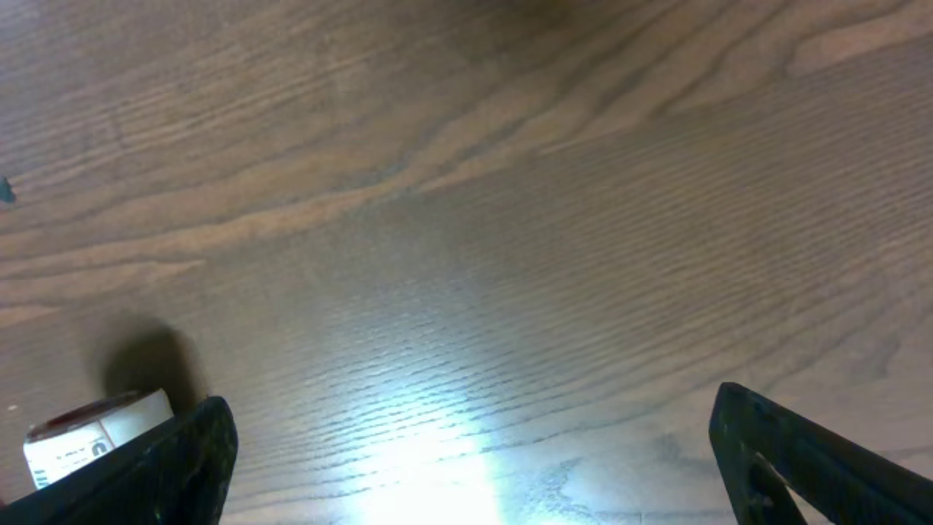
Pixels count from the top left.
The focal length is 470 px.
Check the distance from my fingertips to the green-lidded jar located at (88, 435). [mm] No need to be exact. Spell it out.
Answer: Two hundred forty-three millimetres.
